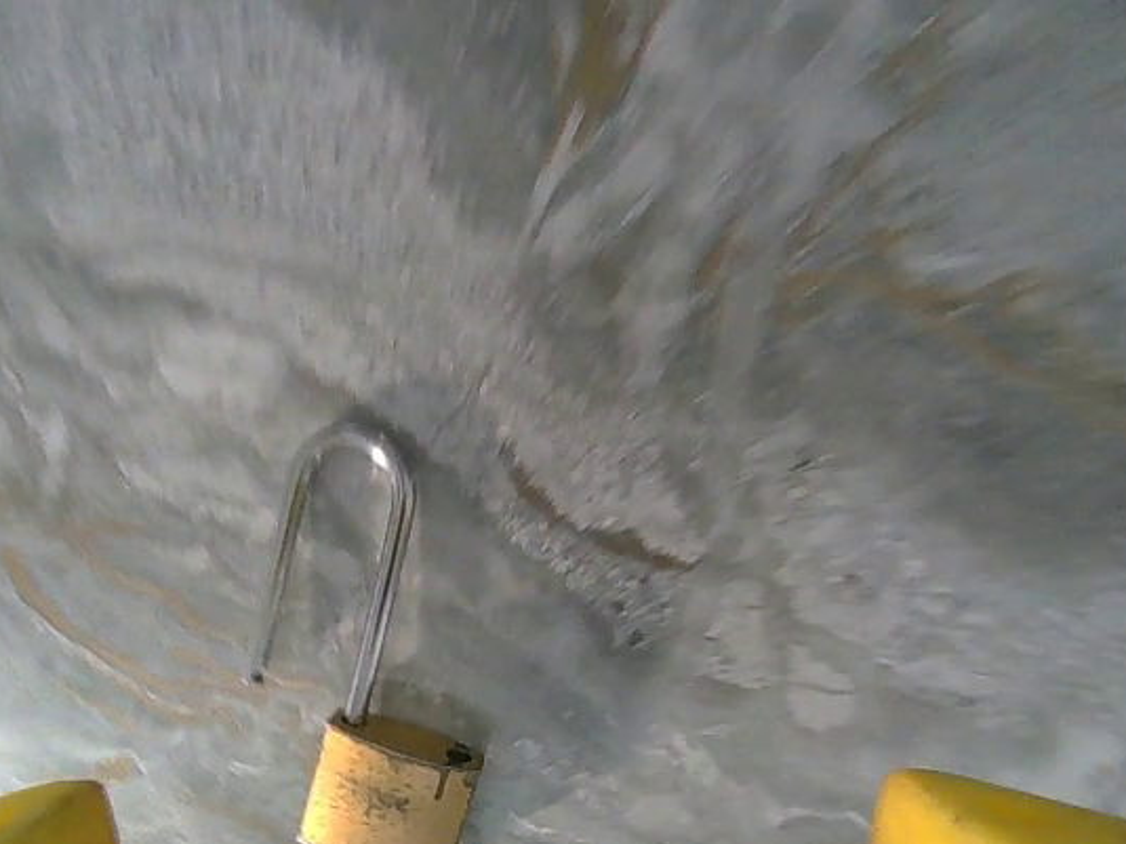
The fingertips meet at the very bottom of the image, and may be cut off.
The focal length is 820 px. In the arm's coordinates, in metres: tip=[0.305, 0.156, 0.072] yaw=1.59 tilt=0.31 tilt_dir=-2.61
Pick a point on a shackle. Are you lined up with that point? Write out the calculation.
Shackle: at (342, 436)
Spot straight below the gripper: (544, 638)
Gap right in the picture ≈ -0.036 m
Gap up in the picture ≈ 0.039 m
Picture right, in the arm's axes = (cos(yaw), sin(yaw)) = (cos(1.59), sin(1.59)) = (-0.019, 1.000)
Picture up, in the arm's axes = (-sin(yaw), cos(yaw)) = (-1.000, -0.019)
Move = gap right · picture right + gap up · picture up = -0.036 · (-0.019, 1.000) + 0.039 · (-1.000, -0.019) = (-0.038, -0.037) m
Target = tip + move = (0.305, 0.156) + (-0.038, -0.037) = (0.267, 0.119) m
Length of the move = √((-0.038)² + (-0.037)²) = 0.053 m
Lined up (within 0.02 m)? 0.053 ≥ 0.02, so no
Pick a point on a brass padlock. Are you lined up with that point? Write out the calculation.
Brass padlock: at (392, 784)
Spot straight below the gripper: (544, 638)
Gap right in the picture ≈ -0.026 m
Gap up in the picture ≈ -0.023 m
Picture right, in the arm's axes = (cos(yaw), sin(yaw)) = (cos(1.59), sin(1.59)) = (-0.019, 1.000)
Picture up, in the arm's axes = (-sin(yaw), cos(yaw)) = (-1.000, -0.019)
Move = gap right · picture right + gap up · picture up = -0.026 · (-0.019, 1.000) + (-0.023) · (-1.000, -0.019) = (0.023, -0.026) m
Target = tip + move = (0.305, 0.156) + (0.023, -0.026) = (0.328, 0.130) m
Length of the move = √(0.023² + (-0.026)²) = 0.035 m
Lined up (within 0.02 m)? 0.035 ≥ 0.02, so no
